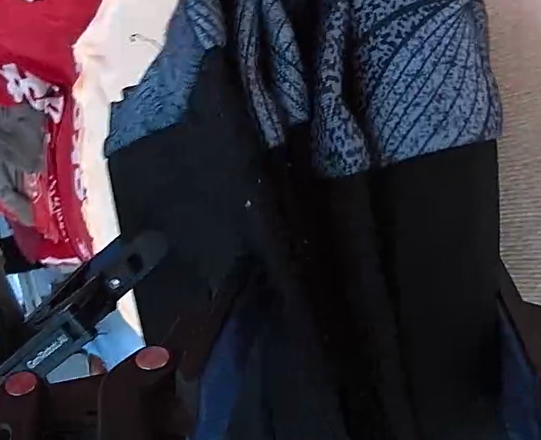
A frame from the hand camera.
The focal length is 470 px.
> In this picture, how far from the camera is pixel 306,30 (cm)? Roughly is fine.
Roughly 10 cm.
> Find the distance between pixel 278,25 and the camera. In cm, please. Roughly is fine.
9 cm, roughly.
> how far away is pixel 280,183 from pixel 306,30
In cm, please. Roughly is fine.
Straight line: 3 cm.
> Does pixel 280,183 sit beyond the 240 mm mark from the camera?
No
